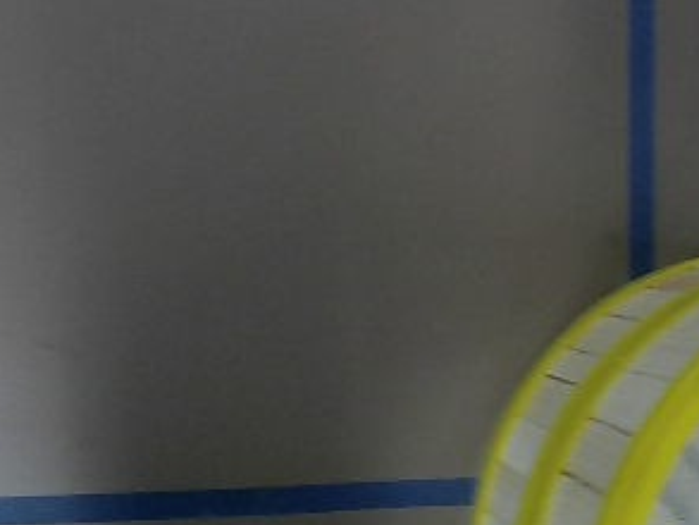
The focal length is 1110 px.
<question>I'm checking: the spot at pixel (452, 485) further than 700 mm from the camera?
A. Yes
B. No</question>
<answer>B.</answer>
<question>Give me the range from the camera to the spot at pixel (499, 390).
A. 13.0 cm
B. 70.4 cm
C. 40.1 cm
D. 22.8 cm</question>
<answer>C.</answer>
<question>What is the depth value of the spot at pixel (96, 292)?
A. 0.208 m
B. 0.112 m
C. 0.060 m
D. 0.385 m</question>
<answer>D.</answer>
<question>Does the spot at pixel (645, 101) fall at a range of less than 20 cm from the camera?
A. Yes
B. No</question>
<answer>B.</answer>
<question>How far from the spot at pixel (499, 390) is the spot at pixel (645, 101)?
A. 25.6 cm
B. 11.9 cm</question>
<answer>B.</answer>
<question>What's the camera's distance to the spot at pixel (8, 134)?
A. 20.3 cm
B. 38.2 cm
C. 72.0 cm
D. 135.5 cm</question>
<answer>B.</answer>
